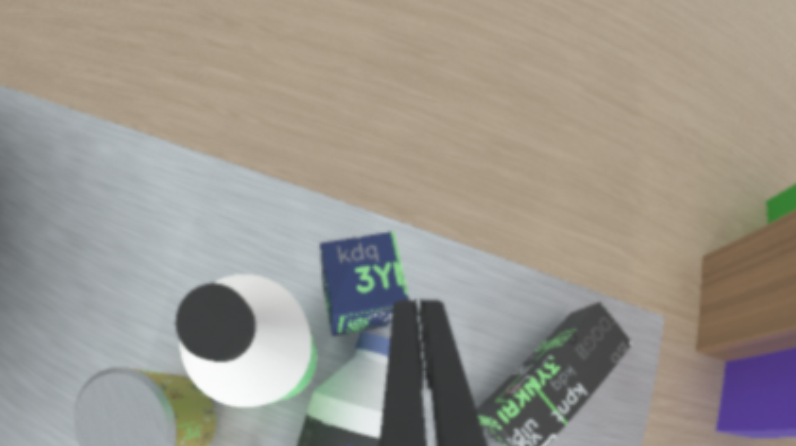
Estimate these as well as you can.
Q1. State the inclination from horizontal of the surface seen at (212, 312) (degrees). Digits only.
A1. 0

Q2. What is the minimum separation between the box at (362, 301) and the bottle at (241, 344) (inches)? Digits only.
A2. 0.6

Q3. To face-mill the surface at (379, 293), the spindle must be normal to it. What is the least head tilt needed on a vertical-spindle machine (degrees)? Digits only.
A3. 0

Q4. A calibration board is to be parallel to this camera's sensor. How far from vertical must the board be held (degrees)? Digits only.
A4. 67

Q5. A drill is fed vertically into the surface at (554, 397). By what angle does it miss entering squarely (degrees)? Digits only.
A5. 0

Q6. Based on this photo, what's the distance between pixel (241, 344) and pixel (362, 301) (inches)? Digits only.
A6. 4.5

